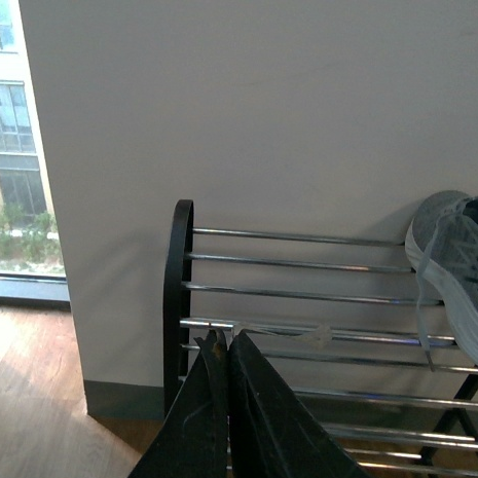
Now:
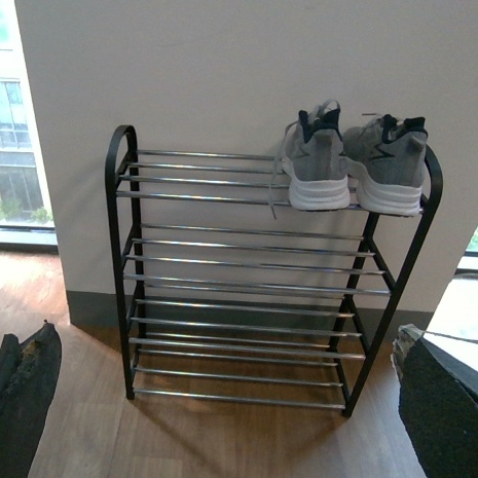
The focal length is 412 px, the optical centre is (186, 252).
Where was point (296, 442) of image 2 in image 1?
hidden
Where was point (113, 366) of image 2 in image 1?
hidden
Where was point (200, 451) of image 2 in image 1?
hidden
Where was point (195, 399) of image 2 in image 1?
hidden
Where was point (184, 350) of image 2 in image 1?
hidden
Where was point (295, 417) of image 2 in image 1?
hidden
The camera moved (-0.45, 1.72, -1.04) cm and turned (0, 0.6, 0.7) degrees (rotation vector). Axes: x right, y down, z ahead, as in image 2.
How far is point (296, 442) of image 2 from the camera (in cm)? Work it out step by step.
Match in image 1: hidden, so can't triangulate
Estimated depth ~ 81.0 cm
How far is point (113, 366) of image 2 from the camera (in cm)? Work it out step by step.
Match in image 1: hidden, so can't triangulate
Estimated depth ~ 94.5 cm
